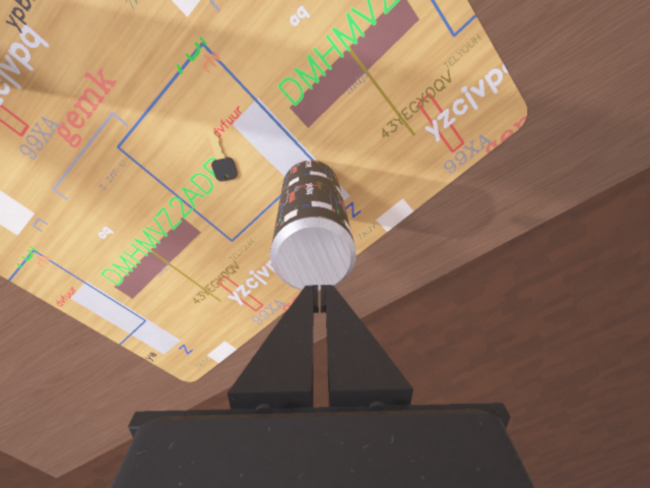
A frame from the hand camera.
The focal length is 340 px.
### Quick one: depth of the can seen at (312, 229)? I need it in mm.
About 198 mm.

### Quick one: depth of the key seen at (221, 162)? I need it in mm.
About 307 mm.

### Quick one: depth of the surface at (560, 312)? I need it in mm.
About 1241 mm.

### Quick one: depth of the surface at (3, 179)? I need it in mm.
About 308 mm.

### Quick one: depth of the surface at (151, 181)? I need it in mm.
About 316 mm.

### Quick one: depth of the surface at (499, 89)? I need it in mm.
About 292 mm.

